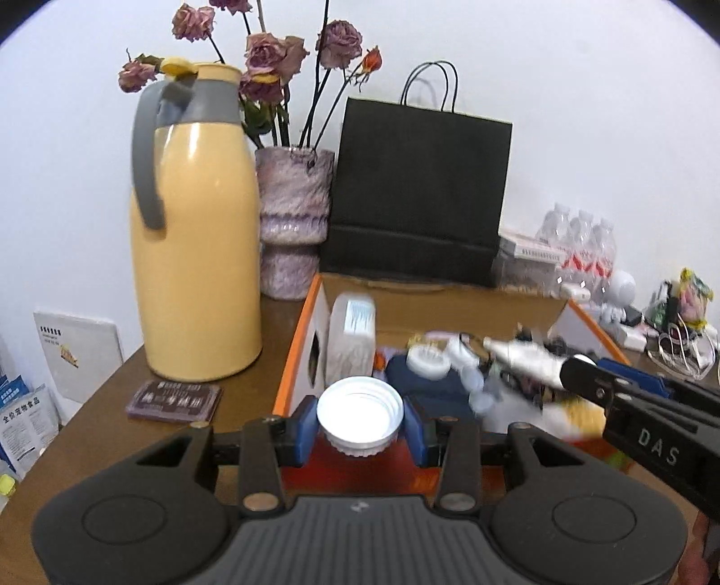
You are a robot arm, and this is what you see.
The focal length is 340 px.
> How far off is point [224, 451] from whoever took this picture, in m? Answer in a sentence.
From the viewpoint of this photo, point [224, 451] is 0.092 m away.
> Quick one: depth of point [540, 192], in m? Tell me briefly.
Point [540, 192] has a depth from the camera of 0.536 m.
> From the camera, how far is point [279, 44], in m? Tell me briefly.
Looking through the camera, point [279, 44] is about 0.280 m away.
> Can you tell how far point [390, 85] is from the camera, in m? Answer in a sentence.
Seen from the camera, point [390, 85] lies at a depth of 0.469 m.
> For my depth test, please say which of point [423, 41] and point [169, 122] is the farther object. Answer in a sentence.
In terms of distance to the camera, between point [423, 41] and point [169, 122] the larger belongs to point [423, 41].
